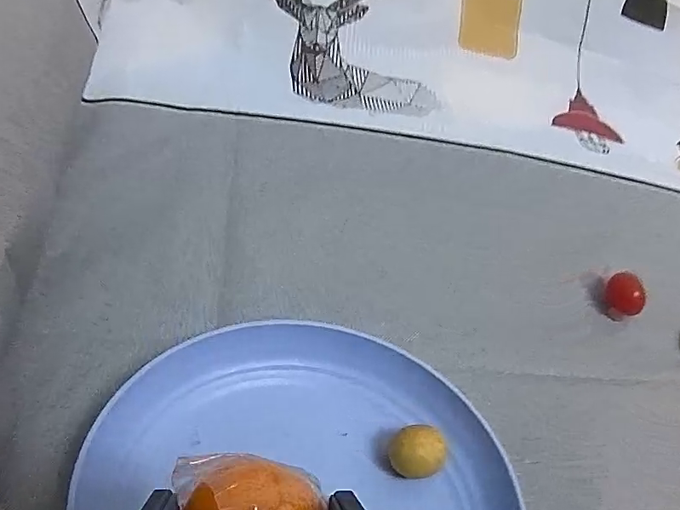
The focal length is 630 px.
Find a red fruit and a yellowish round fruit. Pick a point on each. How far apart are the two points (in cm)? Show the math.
Red fruit: pixel (623, 292), depth ≈ 37.1 cm
Yellowish round fruit: pixel (420, 449), depth ≈ 28.2 cm
Gap in the image plane ≈ 18.9 cm
Depth gap = 37.1 − 28.2 = 8.9 cm
Total distance = √(gap in the image plane² + depth gap²) = √(18.9² + 8.9²) = 20.9 cm
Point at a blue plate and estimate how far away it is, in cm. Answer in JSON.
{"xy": [306, 395], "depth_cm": 30.8}
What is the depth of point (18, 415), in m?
0.288
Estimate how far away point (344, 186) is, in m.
0.415
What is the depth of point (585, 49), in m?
0.501
